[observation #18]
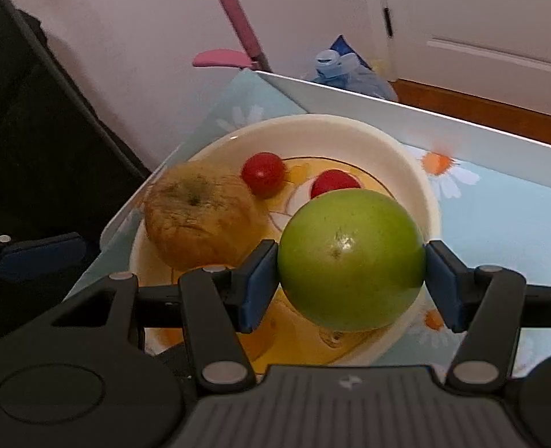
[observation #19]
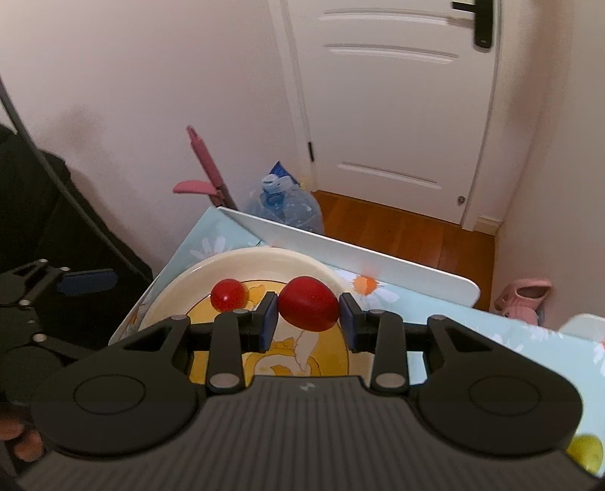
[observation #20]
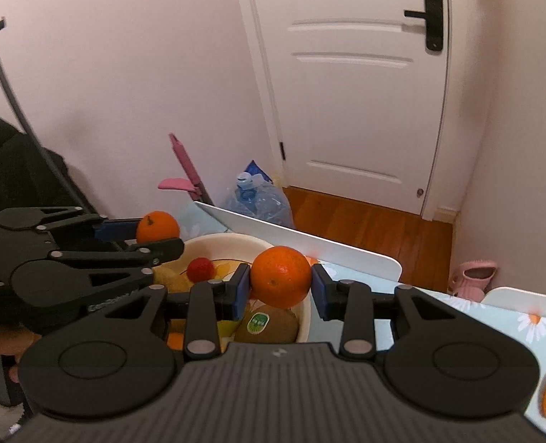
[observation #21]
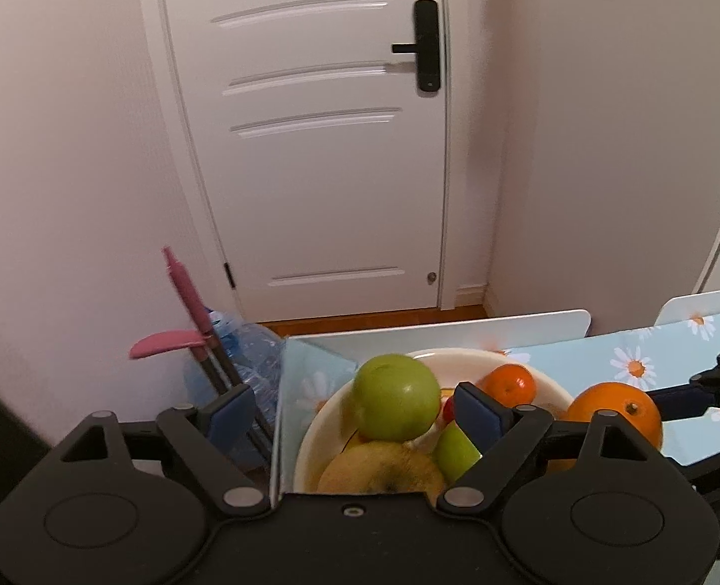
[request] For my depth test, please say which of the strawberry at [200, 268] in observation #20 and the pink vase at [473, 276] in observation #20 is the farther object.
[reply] the pink vase
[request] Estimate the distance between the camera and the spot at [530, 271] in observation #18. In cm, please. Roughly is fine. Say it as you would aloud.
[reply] twenty-two centimetres
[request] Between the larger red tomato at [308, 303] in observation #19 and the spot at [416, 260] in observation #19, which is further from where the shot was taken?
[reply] the spot at [416, 260] in observation #19
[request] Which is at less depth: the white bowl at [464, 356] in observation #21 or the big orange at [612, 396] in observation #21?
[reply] the big orange
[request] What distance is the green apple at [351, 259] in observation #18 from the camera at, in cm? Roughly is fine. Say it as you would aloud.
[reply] twelve centimetres
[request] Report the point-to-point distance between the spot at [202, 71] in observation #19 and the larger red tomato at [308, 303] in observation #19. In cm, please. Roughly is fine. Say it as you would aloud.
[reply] eighty-four centimetres
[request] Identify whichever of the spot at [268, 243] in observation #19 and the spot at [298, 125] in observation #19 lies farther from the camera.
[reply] the spot at [298, 125] in observation #19
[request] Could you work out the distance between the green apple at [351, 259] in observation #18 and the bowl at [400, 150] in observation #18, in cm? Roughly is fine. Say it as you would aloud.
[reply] sixteen centimetres
